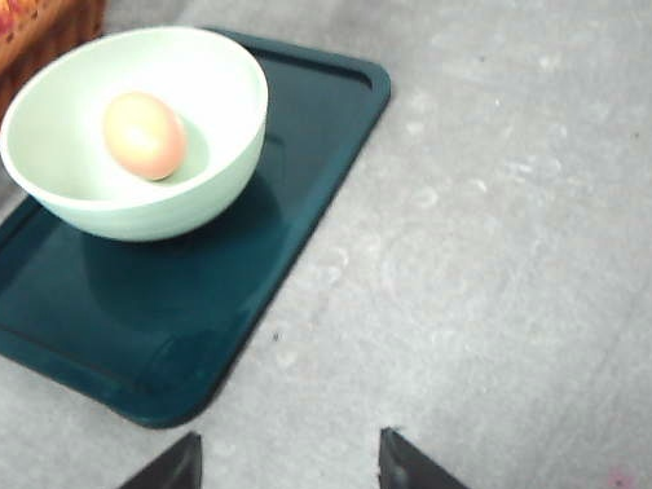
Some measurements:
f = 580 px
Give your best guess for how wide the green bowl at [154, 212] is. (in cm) Approximately 12.6 cm.
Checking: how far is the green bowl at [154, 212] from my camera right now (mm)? Approximately 268 mm.
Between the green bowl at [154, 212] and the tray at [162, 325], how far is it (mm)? Approximately 57 mm.
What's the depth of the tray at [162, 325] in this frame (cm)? Approximately 29.1 cm.
